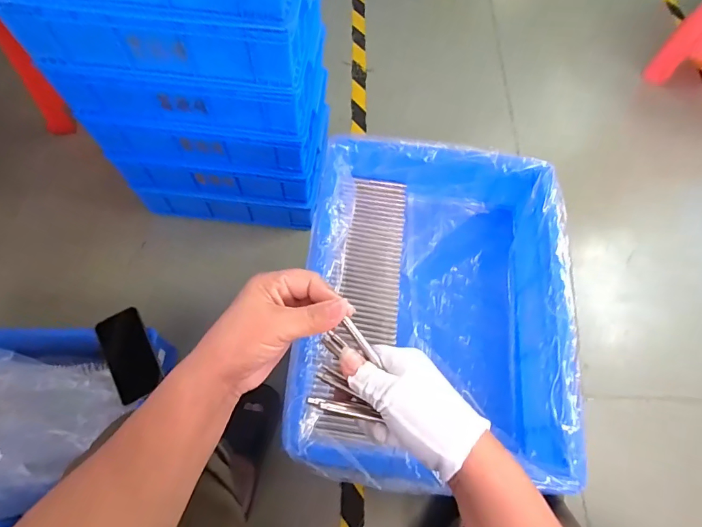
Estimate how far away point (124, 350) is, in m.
0.73
